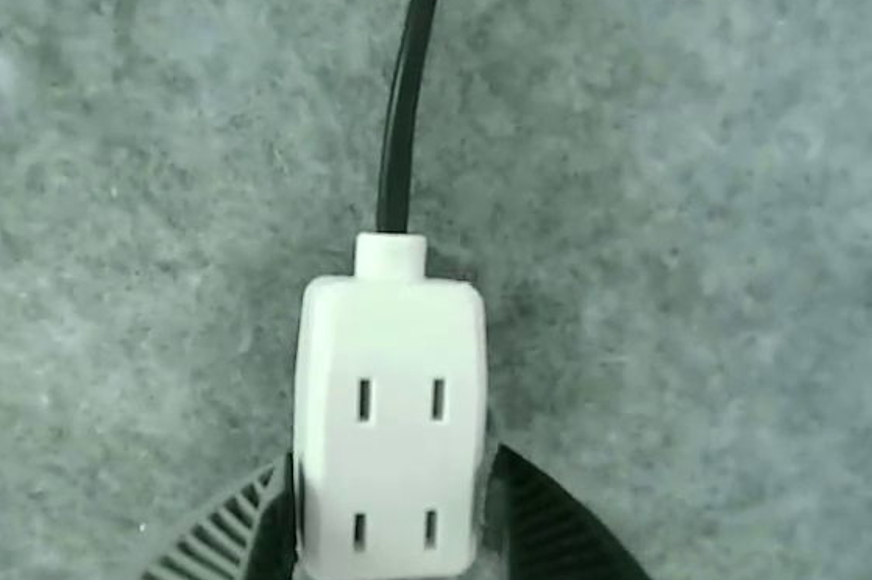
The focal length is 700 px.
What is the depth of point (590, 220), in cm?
13.0
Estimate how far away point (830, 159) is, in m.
0.134
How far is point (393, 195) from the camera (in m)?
0.117
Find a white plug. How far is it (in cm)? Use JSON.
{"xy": [392, 351], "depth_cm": 11.0}
